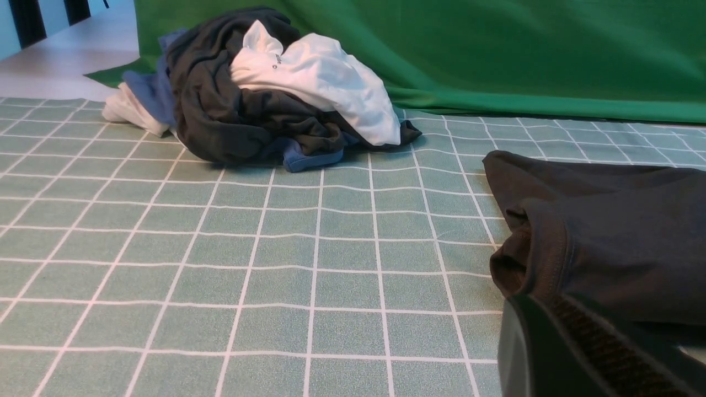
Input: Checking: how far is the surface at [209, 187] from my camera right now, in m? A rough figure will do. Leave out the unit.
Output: 0.45
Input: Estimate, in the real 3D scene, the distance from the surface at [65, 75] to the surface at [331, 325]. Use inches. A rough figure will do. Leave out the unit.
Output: 22
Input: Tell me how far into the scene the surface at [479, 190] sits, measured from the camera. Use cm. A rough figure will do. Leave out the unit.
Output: 48
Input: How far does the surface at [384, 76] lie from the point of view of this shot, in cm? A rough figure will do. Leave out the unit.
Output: 63
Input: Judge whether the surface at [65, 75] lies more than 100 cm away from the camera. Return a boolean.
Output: False
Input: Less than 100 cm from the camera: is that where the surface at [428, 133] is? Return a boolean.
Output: True
